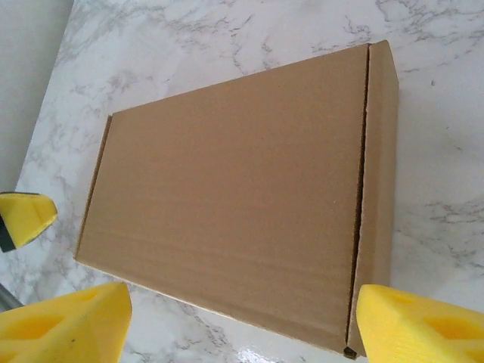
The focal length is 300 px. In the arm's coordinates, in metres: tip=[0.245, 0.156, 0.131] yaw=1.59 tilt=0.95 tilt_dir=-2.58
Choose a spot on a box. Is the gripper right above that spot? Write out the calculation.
Box: at (235, 205)
Where the gripper would land: (323, 295)
Gap right in the picture ≈ -0.053 m
Gap up in the picture ≈ 0.053 m
Picture right, in the arm's axes = (cos(yaw), sin(yaw)) = (cos(1.59), sin(1.59)) = (-0.019, 1.000)
Picture up, in the arm's axes = (-sin(yaw), cos(yaw)) = (-1.000, -0.019)
Move = gap right * picture right + gap up * picture up = -0.053 * (-0.019, 1.000) + 0.053 * (-1.000, -0.019) = (-0.052, -0.054) m
Goal = tip + move = (0.245, 0.156) + (-0.052, -0.054) = (0.193, 0.102) m
Distance to move = sqrt((-0.052)^2 + (-0.054)^2) = 0.075 m
Lined up (within 0.02 m)? 0.075 >= 0.02, so no
